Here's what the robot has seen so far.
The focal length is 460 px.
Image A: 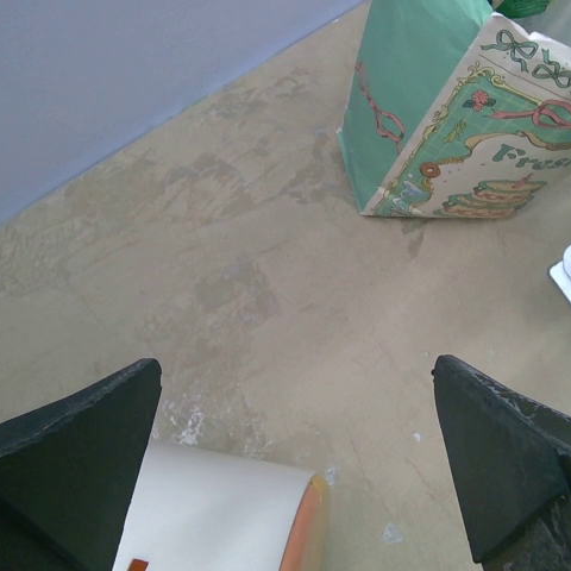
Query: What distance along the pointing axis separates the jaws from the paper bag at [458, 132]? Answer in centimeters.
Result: 25.2
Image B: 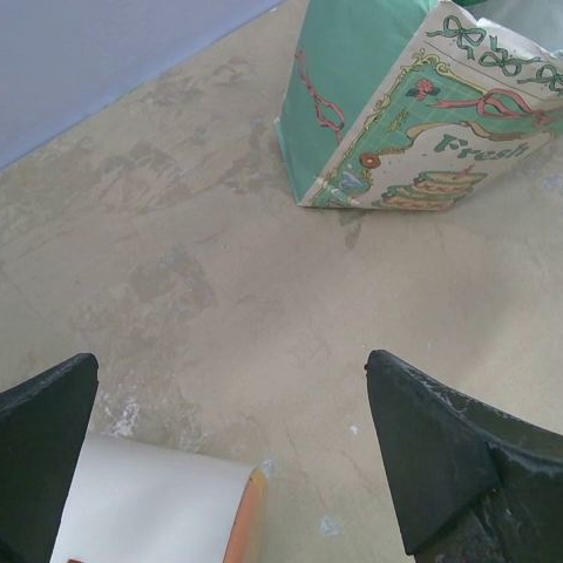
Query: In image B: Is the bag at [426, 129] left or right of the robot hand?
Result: right
